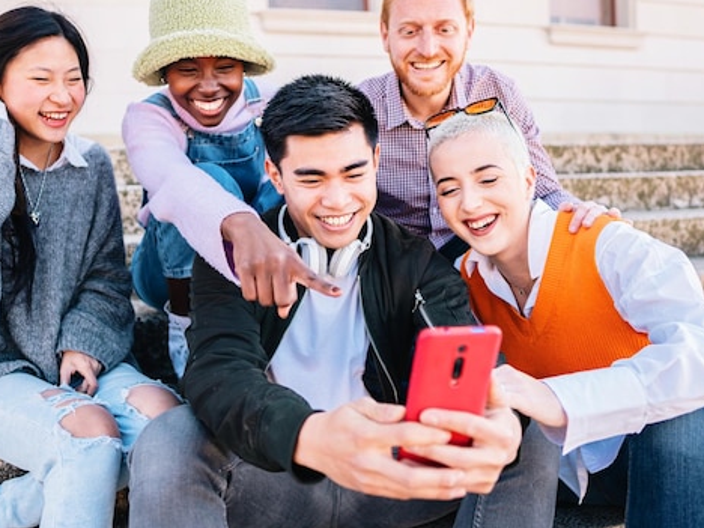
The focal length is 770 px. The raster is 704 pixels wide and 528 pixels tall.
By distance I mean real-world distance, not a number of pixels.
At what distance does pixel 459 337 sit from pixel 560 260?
73 centimetres

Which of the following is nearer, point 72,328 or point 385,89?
point 72,328

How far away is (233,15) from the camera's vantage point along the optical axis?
214 cm

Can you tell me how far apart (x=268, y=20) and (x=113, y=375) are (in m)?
3.87

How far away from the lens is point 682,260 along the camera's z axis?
1590mm

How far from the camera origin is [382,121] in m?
2.39

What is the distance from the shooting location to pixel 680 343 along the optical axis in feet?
4.83

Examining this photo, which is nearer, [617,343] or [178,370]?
[617,343]

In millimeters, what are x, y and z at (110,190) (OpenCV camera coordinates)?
(-671, -205, 2101)

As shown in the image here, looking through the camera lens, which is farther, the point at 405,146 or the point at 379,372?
the point at 405,146

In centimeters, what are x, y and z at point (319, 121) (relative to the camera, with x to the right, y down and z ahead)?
(-7, -30, 162)

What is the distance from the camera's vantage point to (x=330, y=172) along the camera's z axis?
5.33 feet

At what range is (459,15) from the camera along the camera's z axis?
231cm

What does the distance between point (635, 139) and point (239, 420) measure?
603 cm

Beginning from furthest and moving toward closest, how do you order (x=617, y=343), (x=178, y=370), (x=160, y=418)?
(x=178, y=370), (x=617, y=343), (x=160, y=418)

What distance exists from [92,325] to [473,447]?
1131 mm

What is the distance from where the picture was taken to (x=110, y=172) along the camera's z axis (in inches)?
83.9

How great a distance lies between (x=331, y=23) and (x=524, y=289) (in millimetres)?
4102

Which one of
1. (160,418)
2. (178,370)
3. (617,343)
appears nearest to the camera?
(160,418)

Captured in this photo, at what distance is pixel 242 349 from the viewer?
1471 millimetres

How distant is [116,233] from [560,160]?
2914 mm

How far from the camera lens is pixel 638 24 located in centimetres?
666

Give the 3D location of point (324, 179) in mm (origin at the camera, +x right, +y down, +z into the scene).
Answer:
(-59, -179, 1628)
